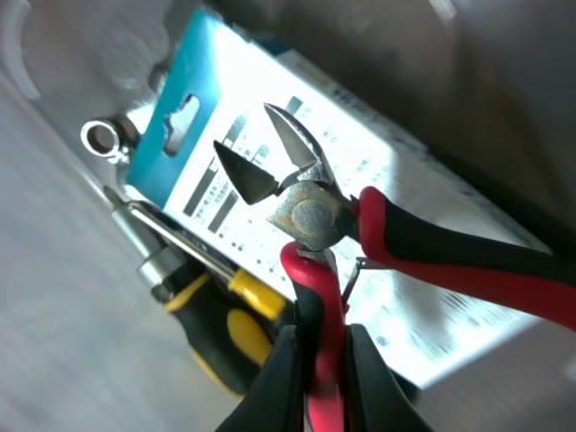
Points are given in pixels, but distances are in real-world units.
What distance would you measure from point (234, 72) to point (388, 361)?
0.132 meters

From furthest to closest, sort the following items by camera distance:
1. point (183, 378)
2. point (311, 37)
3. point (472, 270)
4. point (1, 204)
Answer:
1. point (183, 378)
2. point (1, 204)
3. point (311, 37)
4. point (472, 270)

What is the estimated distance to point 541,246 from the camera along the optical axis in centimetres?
14.6

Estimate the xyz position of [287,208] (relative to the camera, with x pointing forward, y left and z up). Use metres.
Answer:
(0.080, 0.000, 0.002)

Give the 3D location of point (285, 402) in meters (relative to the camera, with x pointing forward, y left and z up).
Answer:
(0.063, 0.000, -0.030)

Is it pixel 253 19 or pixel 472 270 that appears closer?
pixel 472 270

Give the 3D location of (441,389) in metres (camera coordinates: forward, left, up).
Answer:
(0.192, -0.078, -0.088)

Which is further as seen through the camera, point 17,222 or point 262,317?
point 17,222

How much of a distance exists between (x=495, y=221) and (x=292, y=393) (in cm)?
9.5

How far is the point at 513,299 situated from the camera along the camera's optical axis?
0.081m

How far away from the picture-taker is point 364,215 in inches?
3.12

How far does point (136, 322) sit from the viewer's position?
0.683ft

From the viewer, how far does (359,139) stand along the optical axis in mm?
122

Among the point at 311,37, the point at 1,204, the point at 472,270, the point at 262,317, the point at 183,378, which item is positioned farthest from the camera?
the point at 183,378

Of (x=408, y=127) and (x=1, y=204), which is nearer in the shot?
(x=408, y=127)

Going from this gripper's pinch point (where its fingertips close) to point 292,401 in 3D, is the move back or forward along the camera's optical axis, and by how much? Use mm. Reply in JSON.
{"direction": "back", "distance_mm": 28}

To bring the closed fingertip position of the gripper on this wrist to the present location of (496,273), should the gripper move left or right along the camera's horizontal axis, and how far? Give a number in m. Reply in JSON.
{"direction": "right", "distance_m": 0.037}

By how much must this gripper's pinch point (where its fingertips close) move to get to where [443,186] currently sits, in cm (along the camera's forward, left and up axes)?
(2.8, -4.3, 4.4)

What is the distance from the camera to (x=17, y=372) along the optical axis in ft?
0.774

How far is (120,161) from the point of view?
176 millimetres

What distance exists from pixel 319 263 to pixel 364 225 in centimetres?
1.3

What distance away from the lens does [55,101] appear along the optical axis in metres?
0.174

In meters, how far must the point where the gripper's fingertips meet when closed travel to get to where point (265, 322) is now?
0.085

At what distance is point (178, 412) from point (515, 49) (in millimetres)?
244

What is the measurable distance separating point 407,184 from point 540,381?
137 mm

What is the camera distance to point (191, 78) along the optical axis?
0.126 m
